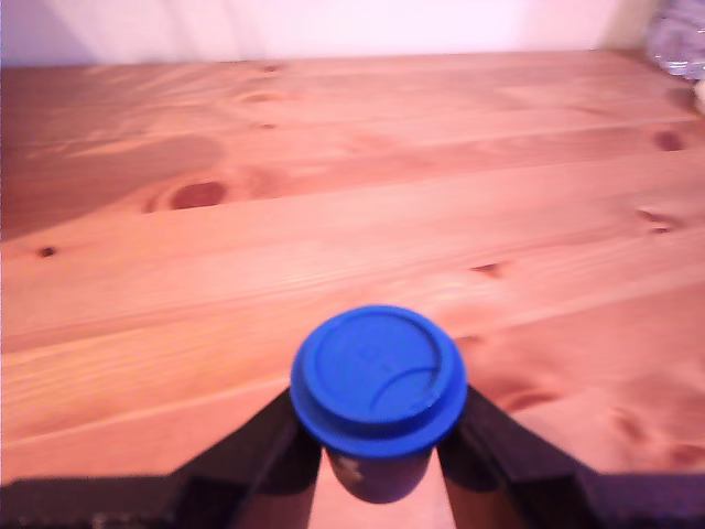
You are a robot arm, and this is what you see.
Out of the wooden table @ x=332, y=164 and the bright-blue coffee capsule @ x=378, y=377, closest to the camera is the bright-blue coffee capsule.
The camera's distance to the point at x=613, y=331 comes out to 27.2 cm.
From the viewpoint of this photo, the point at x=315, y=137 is 39.3 cm away.
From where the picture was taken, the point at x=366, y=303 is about 26.9 cm away.
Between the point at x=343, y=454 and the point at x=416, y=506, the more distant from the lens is the point at x=416, y=506.
